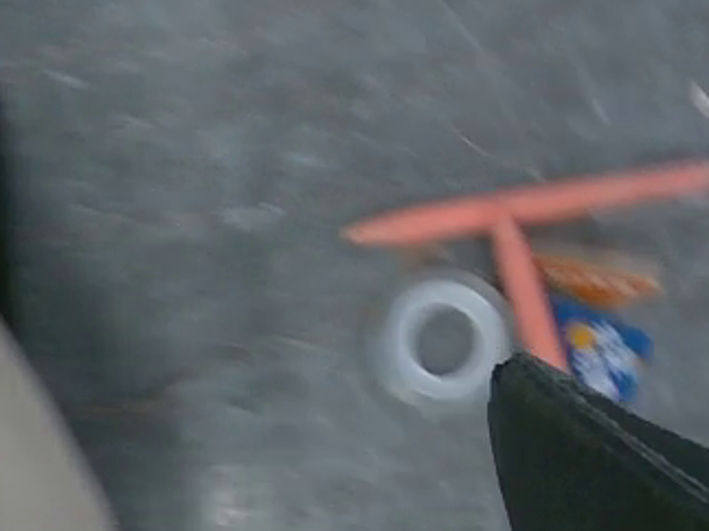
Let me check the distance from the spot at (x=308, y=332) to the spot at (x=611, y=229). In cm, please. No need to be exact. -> 12 cm or so.
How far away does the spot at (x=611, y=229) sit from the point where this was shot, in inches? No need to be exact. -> The depth is 14 in.
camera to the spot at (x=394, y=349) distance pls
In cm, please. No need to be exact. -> 33 cm from the camera.
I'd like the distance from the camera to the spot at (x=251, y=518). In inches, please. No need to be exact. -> Around 13 in.
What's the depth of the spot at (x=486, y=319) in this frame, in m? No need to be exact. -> The camera is 0.34 m from the spot at (x=486, y=319).
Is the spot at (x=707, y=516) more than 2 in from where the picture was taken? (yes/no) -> Yes
